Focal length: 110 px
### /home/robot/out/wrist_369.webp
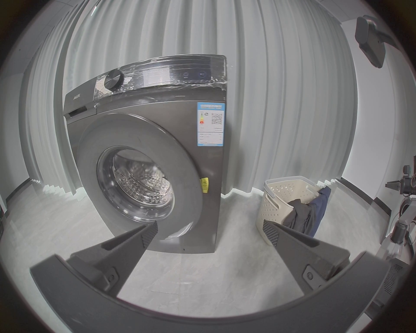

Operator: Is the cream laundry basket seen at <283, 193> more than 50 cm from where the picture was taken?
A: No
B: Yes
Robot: B
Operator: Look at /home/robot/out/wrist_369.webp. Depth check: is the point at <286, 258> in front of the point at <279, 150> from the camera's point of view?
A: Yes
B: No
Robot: A
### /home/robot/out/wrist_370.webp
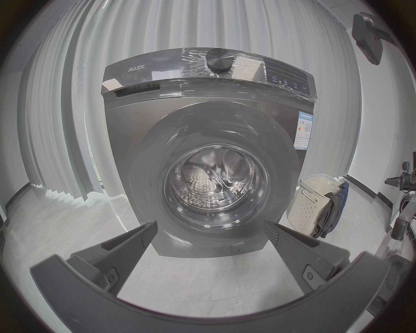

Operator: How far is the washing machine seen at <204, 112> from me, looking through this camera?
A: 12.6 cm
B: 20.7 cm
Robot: B
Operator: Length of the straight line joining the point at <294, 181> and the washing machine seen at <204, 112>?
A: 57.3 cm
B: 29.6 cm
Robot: B
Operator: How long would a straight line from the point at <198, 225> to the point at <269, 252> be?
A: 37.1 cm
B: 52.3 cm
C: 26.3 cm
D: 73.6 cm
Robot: B
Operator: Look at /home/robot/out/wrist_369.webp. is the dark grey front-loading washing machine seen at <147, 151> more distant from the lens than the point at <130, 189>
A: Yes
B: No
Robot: B
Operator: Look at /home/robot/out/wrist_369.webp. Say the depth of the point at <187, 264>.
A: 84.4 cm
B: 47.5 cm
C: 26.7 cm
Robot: B
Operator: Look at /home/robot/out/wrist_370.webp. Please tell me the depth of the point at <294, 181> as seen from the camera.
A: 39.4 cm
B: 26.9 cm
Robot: B
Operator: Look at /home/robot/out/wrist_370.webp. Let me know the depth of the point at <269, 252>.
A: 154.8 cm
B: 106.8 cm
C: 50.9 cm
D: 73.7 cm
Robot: C
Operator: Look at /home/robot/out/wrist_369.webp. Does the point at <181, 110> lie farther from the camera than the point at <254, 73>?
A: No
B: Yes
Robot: A
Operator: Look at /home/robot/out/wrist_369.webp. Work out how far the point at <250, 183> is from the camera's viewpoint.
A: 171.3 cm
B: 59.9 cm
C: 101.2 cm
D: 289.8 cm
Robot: C
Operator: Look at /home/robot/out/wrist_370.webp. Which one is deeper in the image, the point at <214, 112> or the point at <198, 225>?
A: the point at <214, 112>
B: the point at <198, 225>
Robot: B
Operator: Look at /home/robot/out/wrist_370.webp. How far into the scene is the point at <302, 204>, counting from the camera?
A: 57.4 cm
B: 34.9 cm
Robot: A
